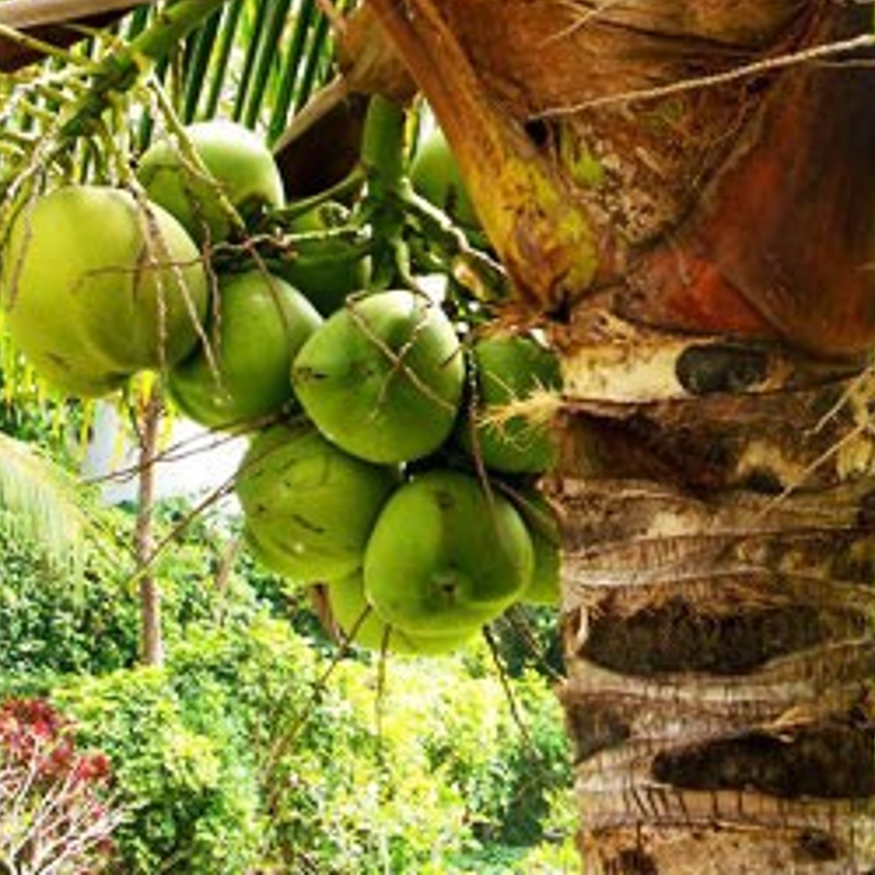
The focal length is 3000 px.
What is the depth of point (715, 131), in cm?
274.0
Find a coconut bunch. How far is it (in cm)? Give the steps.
Location: (309, 372)
Endpoints: (50, 190), (554, 589)
Span in pixels = √((554 - 50)² + (589 - 190)²) = 643 px
Real span ≈ 67.6 cm
Depth = focal length · real span / span in pixels = 3000 · 67.6 / 643 = 315.4 cm
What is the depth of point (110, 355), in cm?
309.2
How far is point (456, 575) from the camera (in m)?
3.126
